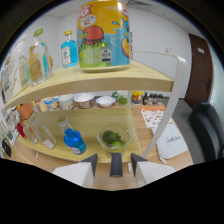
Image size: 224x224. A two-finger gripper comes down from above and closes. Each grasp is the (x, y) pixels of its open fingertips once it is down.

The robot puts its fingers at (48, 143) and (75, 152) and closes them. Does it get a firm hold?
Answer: No

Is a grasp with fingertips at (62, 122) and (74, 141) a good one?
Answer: Yes

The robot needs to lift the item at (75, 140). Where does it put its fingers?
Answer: [[56, 141], [81, 123]]

